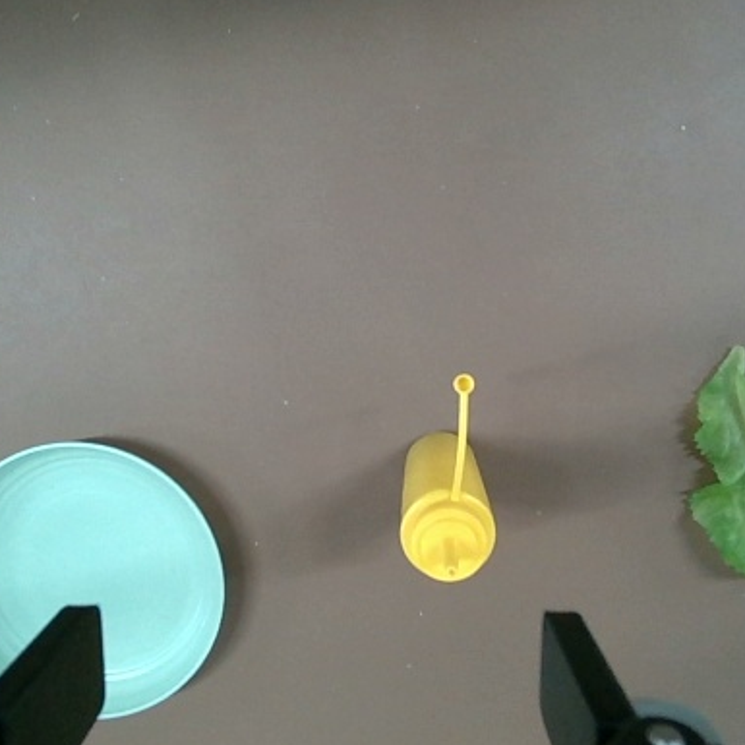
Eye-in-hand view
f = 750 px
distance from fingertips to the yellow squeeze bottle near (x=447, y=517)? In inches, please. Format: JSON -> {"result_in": 8.3}
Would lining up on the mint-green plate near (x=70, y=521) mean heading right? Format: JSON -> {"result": false}
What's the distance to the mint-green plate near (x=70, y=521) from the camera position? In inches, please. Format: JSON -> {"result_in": 20.7}
